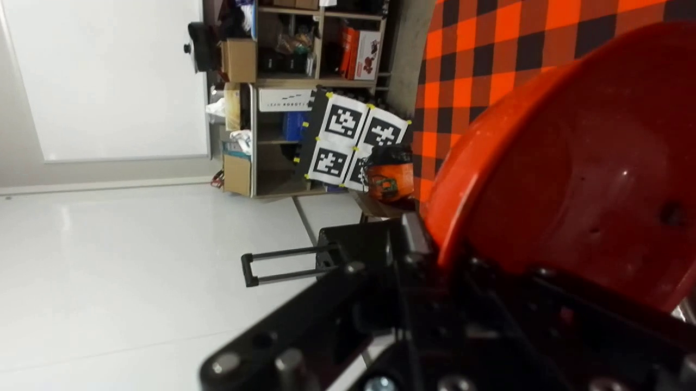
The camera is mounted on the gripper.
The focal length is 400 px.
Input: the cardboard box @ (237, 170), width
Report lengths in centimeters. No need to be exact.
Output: roughly 17 centimeters
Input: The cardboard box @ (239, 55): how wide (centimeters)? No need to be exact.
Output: Approximately 19 centimeters.
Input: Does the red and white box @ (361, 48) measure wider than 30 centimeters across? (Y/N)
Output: N
